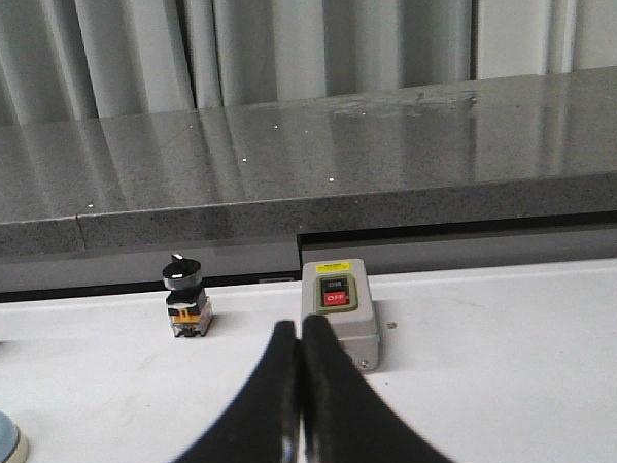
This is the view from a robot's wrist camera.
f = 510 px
Which one is closer to the lens, the spot at (197, 196) or the spot at (143, 404), in this image? Format: JSON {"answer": "spot at (143, 404)"}
The spot at (81, 378) is how far from the camera (cm)? A rough figure will do. Format: JSON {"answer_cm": 43}
Give me the direct distance from the spot at (552, 402) to the spot at (108, 77). Measure in cm. A rough figure will do. Format: JSON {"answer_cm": 103}
depth of the spot at (108, 77) relative to the spot at (552, 402), how much more
Measure in cm. A rough figure will do. Format: JSON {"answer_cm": 72}
Give me the depth of the spot at (440, 369). Measure in cm. A rough figure will do. Format: JSON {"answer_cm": 40}
